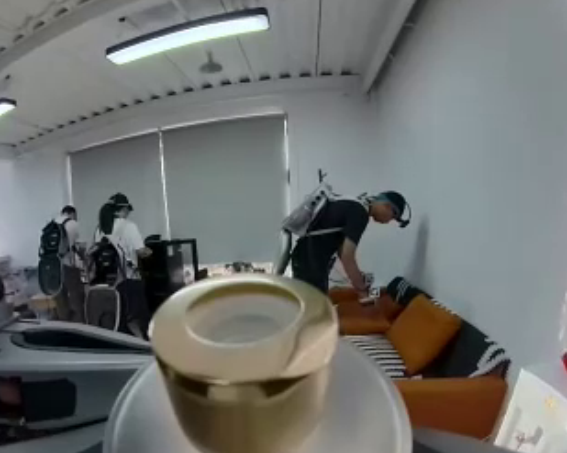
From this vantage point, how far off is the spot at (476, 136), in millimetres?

1330

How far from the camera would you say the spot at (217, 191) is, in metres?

3.696

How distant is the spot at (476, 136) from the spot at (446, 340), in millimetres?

1101

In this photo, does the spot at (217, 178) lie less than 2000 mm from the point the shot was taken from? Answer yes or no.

no

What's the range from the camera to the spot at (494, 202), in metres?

1.187

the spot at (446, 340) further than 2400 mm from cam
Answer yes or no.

no

